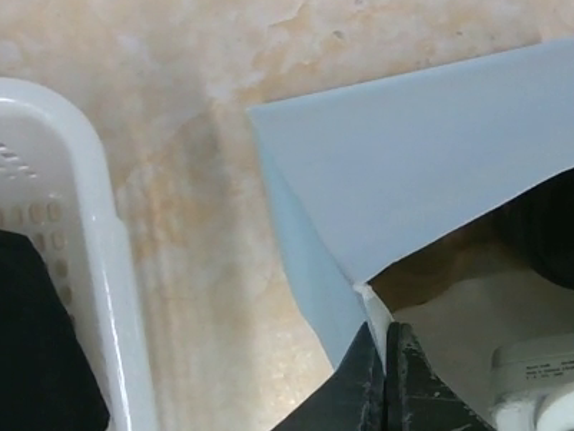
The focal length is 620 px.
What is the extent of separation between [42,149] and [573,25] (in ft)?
1.074

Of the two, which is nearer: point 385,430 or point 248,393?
point 385,430

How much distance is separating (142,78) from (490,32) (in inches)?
8.50

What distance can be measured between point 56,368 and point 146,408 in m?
0.075

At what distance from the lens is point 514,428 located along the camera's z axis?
0.446ft

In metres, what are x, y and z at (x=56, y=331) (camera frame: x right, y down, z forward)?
(-0.114, 0.059, 0.330)

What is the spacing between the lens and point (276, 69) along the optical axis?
0.383 m

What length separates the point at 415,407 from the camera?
3.46 inches

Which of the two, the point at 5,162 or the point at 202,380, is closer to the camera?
the point at 5,162

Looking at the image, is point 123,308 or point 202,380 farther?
point 202,380

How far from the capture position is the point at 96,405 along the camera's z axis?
34.6 centimetres

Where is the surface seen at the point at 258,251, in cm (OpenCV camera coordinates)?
(-1.6, 2.2, 38.3)

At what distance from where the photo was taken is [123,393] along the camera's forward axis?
27.4cm

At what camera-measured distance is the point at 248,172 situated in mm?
382

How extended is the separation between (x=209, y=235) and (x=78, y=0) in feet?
0.490

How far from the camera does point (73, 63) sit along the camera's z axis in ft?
1.235

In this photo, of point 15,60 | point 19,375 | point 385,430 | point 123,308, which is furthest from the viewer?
point 15,60

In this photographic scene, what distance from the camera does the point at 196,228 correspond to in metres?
0.381

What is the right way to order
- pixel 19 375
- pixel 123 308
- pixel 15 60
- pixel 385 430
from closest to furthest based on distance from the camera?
1. pixel 385 430
2. pixel 123 308
3. pixel 19 375
4. pixel 15 60

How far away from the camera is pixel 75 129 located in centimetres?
27.4

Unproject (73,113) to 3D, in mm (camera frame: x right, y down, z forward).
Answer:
(-86, -41, 275)

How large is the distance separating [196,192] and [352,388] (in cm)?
29.3

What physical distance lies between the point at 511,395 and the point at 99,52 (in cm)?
31.6
